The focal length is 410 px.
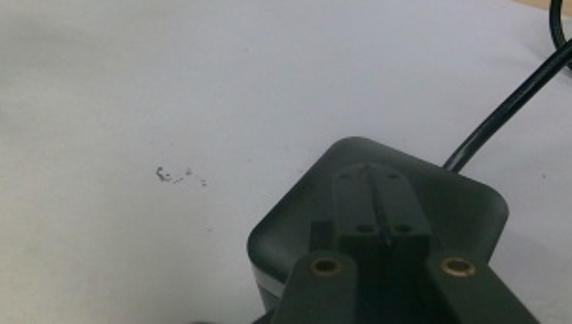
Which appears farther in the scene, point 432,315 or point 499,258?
point 499,258

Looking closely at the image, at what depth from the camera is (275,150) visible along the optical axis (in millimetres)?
225

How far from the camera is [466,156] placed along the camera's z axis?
170 millimetres

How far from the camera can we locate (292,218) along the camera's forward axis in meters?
0.12

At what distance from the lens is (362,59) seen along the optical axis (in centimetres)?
28.4

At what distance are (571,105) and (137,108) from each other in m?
0.26

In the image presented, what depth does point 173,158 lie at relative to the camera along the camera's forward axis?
9.00 inches

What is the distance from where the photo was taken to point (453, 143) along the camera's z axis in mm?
216

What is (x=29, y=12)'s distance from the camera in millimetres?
384

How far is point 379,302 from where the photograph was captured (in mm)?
76

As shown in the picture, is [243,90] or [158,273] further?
[243,90]

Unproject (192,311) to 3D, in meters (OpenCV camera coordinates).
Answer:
(-0.036, 0.058, 0.162)

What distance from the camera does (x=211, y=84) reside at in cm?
27.7

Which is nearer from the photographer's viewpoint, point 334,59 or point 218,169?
point 218,169

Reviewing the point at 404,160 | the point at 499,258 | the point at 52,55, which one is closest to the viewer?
the point at 404,160

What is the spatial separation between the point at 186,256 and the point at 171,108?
0.11m

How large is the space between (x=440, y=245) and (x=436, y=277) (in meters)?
0.02

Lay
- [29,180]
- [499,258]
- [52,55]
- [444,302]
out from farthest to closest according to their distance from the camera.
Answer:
1. [52,55]
2. [29,180]
3. [499,258]
4. [444,302]

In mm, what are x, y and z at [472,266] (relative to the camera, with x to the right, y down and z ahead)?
(32, 18, 67)

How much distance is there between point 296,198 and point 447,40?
23.3 centimetres

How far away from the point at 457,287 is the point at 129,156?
0.20 metres

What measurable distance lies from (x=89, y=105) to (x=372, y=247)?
0.804 ft

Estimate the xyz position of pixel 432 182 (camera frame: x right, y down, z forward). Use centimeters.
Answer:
(4.4, 0.6, 11.9)
